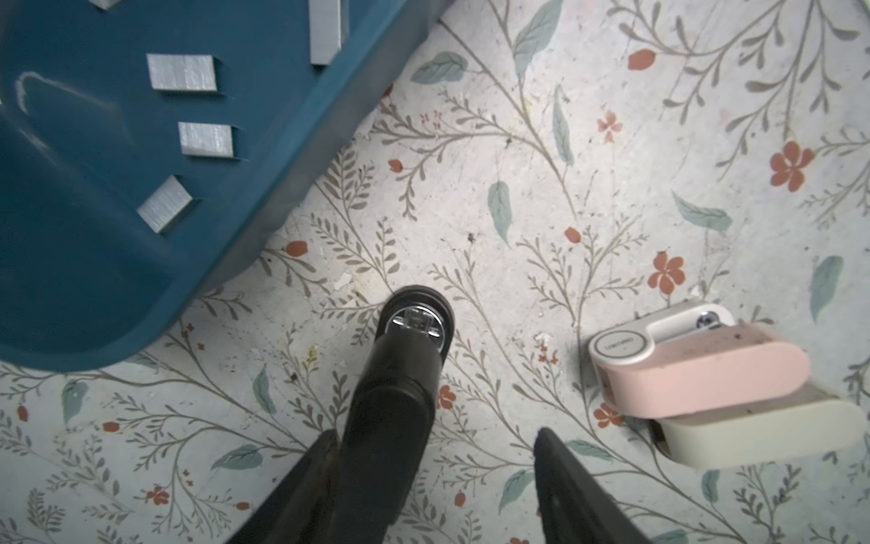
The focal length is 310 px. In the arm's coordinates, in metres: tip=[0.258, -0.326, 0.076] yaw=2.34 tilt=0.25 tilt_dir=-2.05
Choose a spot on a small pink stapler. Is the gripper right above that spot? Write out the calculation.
Small pink stapler: at (678, 363)
Going straight down, the gripper lands at: (433, 444)
Offset right in the image ≈ 0.093 m
Offset up in the image ≈ 0.010 m
Image right, in the arm's axes = (cos(yaw), sin(yaw)) = (cos(2.34), sin(2.34)) = (-0.696, 0.718)
Image up, in the arm's axes = (-sin(yaw), cos(yaw)) = (-0.718, -0.696)
Move = offset right × image right + offset up × image up = 0.093 × (-0.696, 0.718) + 0.010 × (-0.718, -0.696) = (-0.072, 0.060) m
New position = tip + move = (0.258, -0.326) + (-0.072, 0.060) = (0.186, -0.266) m
Length of the move = √((-0.072)² + 0.060²) = 0.094 m
Lined up (within 0.02 m)? 0.094 ≥ 0.02, so no
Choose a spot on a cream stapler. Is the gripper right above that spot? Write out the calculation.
Cream stapler: at (766, 439)
Going straight down, the gripper lands at: (433, 444)
Offset right in the image ≈ 0.131 m
Offset up in the image ≈ -0.018 m
Image right, in the arm's axes = (cos(yaw), sin(yaw)) = (cos(2.34), sin(2.34)) = (-0.696, 0.718)
Image up, in the arm's axes = (-sin(yaw), cos(yaw)) = (-0.718, -0.696)
Move = offset right × image right + offset up × image up = 0.131 × (-0.696, 0.718) + (-0.018) × (-0.718, -0.696) = (-0.078, 0.107) m
New position = tip + move = (0.258, -0.326) + (-0.078, 0.107) = (0.180, -0.219) m
Length of the move = √((-0.078)² + 0.107²) = 0.132 m
Lined up (within 0.02 m)? 0.132 ≥ 0.02, so no
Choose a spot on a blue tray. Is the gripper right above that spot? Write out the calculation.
Blue tray: at (98, 280)
Going straight down, the gripper lands at: (433, 444)
Offset right in the image ≈ -0.132 m
Offset up in the image ≈ 0.042 m
Image right, in the arm's axes = (cos(yaw), sin(yaw)) = (cos(2.34), sin(2.34)) = (-0.696, 0.718)
Image up, in the arm's axes = (-sin(yaw), cos(yaw)) = (-0.718, -0.696)
Move = offset right × image right + offset up × image up = -0.132 × (-0.696, 0.718) + 0.042 × (-0.718, -0.696) = (0.062, -0.124) m
New position = tip + move = (0.258, -0.326) + (0.062, -0.124) = (0.320, -0.450) m
Length of the move = √(0.062² + (-0.124)²) = 0.139 m
Lined up (within 0.02 m)? 0.139 ≥ 0.02, so no
